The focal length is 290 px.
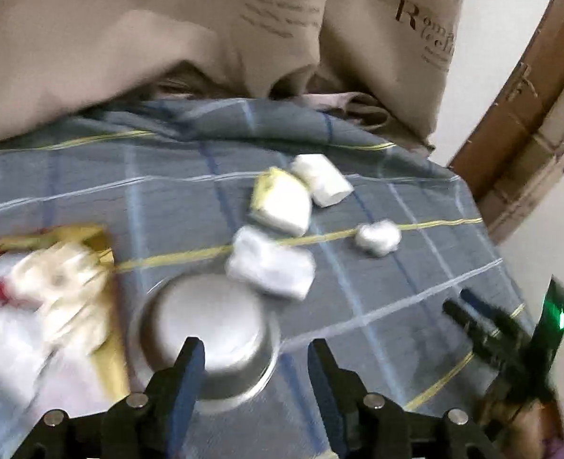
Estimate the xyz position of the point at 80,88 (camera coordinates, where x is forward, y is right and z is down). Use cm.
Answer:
(27.8, -25.0, -19.5)

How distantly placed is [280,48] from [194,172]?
0.610 feet

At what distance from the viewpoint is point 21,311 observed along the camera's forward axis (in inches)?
6.16

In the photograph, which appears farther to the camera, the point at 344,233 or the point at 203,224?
the point at 344,233

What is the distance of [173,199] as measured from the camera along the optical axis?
316 millimetres

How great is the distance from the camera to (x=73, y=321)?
6.88 inches

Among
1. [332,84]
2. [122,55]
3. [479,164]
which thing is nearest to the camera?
[122,55]

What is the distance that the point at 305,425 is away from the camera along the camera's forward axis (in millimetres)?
207

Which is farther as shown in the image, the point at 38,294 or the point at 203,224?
the point at 203,224

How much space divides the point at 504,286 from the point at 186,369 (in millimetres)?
616

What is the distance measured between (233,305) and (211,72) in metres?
0.32

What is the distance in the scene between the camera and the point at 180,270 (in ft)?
0.88

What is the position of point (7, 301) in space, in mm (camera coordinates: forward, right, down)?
(152, -224, 50)

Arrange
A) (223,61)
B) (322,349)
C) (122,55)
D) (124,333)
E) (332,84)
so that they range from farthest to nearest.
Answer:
1. (332,84)
2. (223,61)
3. (122,55)
4. (124,333)
5. (322,349)

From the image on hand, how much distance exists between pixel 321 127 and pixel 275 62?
0.12m

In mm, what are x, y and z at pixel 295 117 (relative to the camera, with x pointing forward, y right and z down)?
(381, 21, -155)

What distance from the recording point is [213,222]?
1.038 feet

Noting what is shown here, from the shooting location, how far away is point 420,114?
17.68 inches

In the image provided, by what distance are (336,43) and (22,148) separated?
0.50 meters

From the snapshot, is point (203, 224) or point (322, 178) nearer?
point (203, 224)

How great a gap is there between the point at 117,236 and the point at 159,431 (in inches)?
9.92

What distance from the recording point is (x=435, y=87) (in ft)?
1.24

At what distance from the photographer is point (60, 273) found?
181 mm
